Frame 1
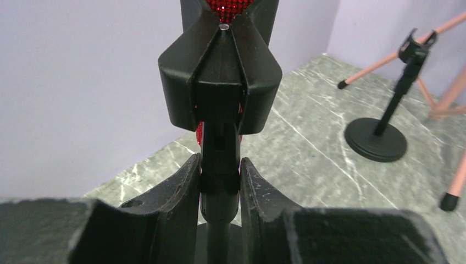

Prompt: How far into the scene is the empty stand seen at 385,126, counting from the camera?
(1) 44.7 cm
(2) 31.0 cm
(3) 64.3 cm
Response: 1

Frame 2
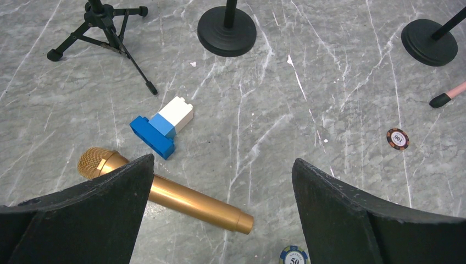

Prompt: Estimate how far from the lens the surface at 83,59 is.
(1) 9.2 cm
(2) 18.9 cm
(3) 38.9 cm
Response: 3

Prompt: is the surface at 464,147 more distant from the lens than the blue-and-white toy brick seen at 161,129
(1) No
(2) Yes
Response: 2

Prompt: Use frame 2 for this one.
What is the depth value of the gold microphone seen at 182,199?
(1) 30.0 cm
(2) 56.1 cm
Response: 1

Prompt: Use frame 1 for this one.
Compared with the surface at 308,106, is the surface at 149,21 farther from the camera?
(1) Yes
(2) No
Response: 2

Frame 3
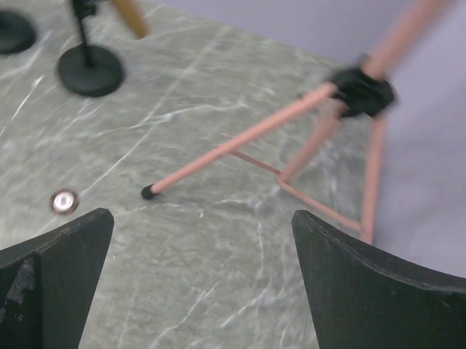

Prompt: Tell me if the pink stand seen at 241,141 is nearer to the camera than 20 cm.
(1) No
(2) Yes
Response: 1

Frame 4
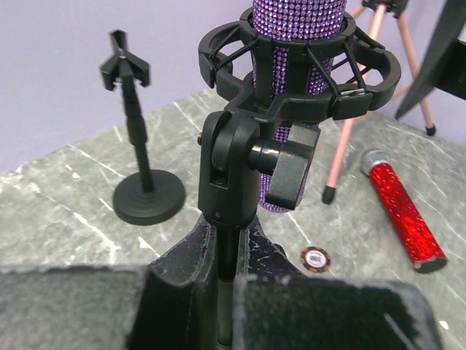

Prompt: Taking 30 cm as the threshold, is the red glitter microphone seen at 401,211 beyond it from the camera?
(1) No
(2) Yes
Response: 2

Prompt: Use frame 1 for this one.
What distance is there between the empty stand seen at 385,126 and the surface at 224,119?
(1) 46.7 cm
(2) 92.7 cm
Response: 1

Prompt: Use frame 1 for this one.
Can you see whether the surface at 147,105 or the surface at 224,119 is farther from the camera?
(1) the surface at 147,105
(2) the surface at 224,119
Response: 1

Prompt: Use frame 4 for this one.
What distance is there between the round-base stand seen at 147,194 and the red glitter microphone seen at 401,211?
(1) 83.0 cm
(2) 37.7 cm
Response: 2

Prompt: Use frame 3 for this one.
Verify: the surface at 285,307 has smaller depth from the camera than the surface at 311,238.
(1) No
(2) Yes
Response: 1

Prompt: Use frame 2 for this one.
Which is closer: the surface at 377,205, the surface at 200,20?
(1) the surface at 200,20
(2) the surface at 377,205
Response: 2

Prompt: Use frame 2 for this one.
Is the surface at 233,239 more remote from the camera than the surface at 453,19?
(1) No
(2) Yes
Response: 1

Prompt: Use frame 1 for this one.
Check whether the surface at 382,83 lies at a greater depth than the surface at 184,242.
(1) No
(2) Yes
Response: 2

